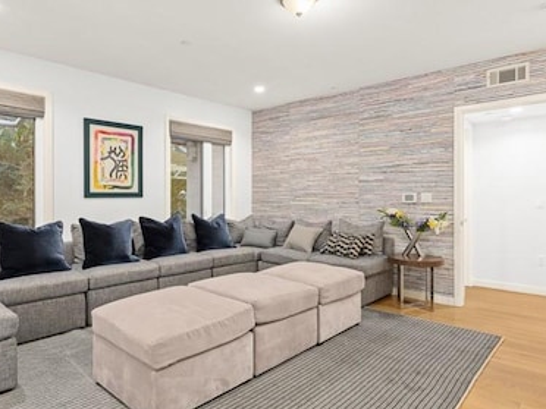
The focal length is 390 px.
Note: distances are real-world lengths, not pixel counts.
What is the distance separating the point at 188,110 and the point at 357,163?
2.37 metres

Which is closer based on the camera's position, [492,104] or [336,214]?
[492,104]

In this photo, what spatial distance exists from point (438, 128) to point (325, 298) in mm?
2487

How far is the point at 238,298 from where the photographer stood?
2.58m

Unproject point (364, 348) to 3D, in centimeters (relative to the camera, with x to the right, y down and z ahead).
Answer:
(68, 109, 302)

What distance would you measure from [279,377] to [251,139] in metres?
4.45

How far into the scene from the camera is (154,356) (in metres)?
1.86

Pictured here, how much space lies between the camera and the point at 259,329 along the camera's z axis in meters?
2.52

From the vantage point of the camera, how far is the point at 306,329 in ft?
9.54

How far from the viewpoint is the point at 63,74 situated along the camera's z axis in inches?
157

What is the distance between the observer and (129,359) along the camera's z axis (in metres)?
2.03

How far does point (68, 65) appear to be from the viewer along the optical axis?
398 centimetres

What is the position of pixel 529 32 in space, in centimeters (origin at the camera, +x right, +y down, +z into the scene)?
(214, -144, 348)

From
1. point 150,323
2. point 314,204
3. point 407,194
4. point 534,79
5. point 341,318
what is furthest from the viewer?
point 314,204

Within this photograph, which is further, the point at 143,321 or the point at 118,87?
the point at 118,87

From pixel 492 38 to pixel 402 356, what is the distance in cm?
282

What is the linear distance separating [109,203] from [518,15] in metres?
4.20

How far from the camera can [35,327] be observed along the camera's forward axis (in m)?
2.93

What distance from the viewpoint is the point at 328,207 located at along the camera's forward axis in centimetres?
542

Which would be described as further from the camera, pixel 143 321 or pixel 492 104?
pixel 492 104

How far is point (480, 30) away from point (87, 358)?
399cm

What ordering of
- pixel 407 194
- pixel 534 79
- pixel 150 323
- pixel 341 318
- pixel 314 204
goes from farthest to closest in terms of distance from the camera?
pixel 314 204 > pixel 407 194 > pixel 534 79 > pixel 341 318 > pixel 150 323

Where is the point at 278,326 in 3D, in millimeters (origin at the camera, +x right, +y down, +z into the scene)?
(26, 825, 2649)
